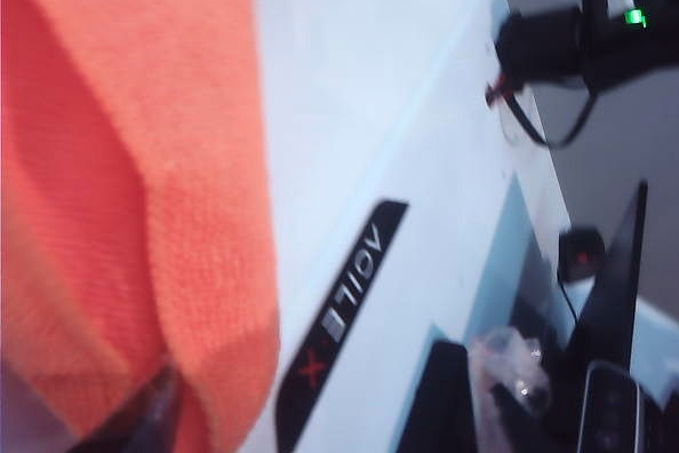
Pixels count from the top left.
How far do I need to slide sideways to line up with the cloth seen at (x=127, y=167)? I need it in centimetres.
4.8 centimetres to the left to line up with the cloth seen at (x=127, y=167).
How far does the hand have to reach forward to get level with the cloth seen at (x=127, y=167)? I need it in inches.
That'd be 1.6 inches.
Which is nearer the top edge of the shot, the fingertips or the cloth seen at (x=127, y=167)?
The cloth seen at (x=127, y=167) is closer to the top edge than the fingertips.
